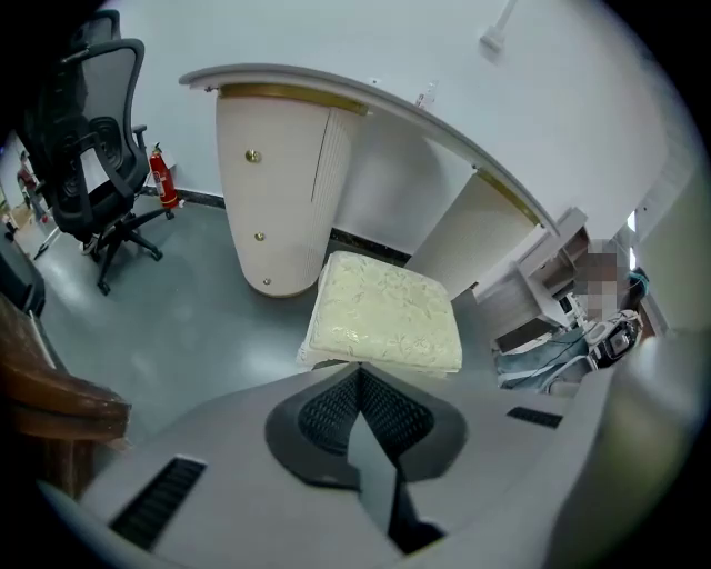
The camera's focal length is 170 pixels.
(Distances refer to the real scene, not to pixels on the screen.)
Tell me how far it is between pixel x=289, y=343 and pixel x=371, y=255. No need to be exact.
~671 millimeters
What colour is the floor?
Grey-green
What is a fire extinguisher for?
Putting out fires
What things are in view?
Office chair, fire extinguisher, desk, padded stool, shelves, person
Distance from the stool near x=387, y=311 to pixel x=421, y=229? No need to be exact.
~734 millimeters
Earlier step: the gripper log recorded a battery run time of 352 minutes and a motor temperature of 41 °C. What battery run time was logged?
The logged battery run time was 352 minutes.
